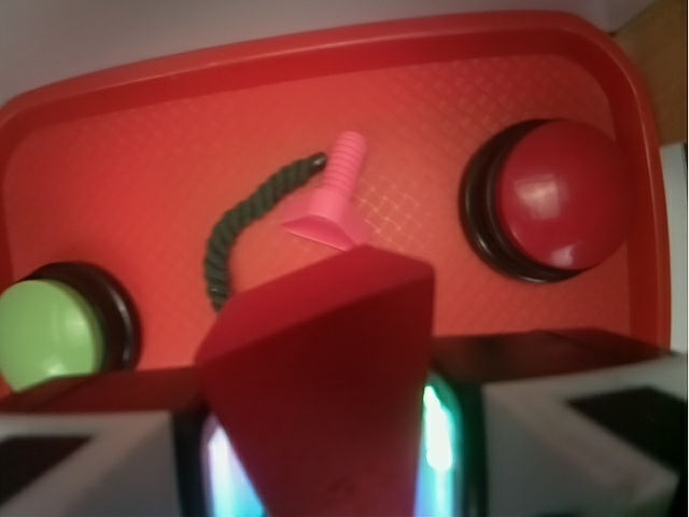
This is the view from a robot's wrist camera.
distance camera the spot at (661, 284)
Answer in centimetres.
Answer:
about 17.8 centimetres
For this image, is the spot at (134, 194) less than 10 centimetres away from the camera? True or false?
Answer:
false
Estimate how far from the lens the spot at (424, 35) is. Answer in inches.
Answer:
about 7.0 inches
